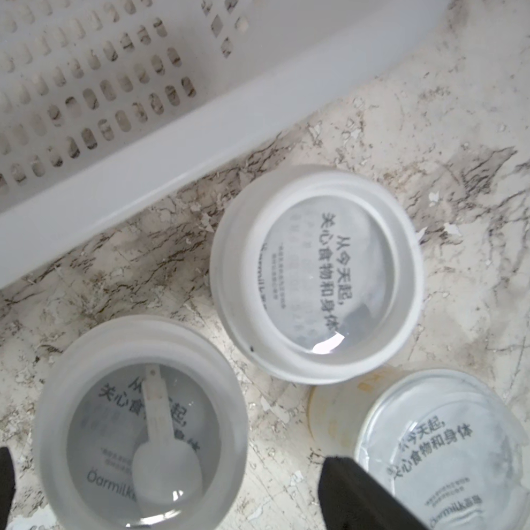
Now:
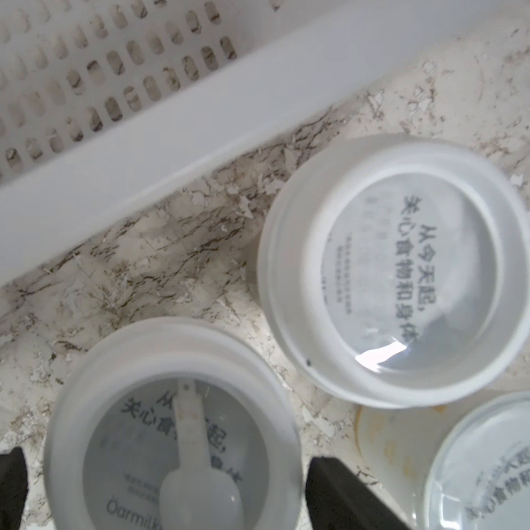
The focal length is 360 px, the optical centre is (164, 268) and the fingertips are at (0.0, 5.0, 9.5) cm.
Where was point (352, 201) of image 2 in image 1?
[280, 218]
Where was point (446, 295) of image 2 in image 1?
[359, 291]
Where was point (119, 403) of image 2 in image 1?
[95, 387]
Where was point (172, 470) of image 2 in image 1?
[142, 443]
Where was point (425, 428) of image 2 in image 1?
[356, 405]
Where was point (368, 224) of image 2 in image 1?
[295, 235]
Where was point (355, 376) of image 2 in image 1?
[287, 358]
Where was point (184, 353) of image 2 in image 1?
[150, 342]
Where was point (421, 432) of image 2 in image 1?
[353, 409]
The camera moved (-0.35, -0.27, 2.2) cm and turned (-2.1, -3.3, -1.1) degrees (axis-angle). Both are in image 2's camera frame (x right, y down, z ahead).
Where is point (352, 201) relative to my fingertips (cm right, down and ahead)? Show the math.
Match in image 1: (280, 218)
Lens distortion: small
Without the rotation = (280, 218) rotated by (2.1, 3.3, 1.1) degrees = (305, 206)
Disparity in x = 305 - 352 = -47 px
Pixels from centre = 305 - 164 = 141 px
Depth = (focal length · move right - pixels from centre · move ahead) / disparity = (360 · (-0.35) - 141 · 2.2) / (-47) = (-126 - 310.2) / (-47) = -436.2 / (-47) = 9.3 cm
Right of the camera = (x - centre x) · depth / focal length = (352 - 164) · 9.3 / 360 = 4.9 cm
Down from the camera = (y - centre y) · depth / focal length = (201 - 268) · 9.3 / 360 = -1.7 cm
From the fingertips = (right, down, depth) - fingertips = (4.9, -1.7, 9.3) - (0.0, 5.0, 9.5) = (4.9, -6.7, -0.2) cm
Would the fingertips close on that exact spot? no
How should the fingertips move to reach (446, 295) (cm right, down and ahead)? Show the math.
Match in image 1: (359, 291)
Lens distortion: small
Without the rotation = (359, 291) rotated by (2.1, 3.3, 1.1) degrees = (386, 282)
Disparity in x = 386 - 446 = -60 px
Pixels from centre = 386 - 164 = 222 px
Depth = (focal length · move right - pixels from centre · move ahead) / disparity = (360 · (-0.35) - 222 · 2.2) / (-60) = (-126 - 488.4) / (-60) = -614.4 / (-60) = 10.2 cm
Right of the camera = (x - centre x) · depth / focal length = (446 - 164) · 10.2 / 360 = 8.0 cm
Down from the camera = (y - centre y) · depth / focal length = (295 - 268) · 10.2 / 360 = 0.8 cm
From the fingertips = (right, down, depth) - fingertips = (8.0, 0.8, 10.2) - (0.0, 5.0, 9.5) = (8.0, -4.2, 0.7) cm
Would the fingertips close on that exact spot? no
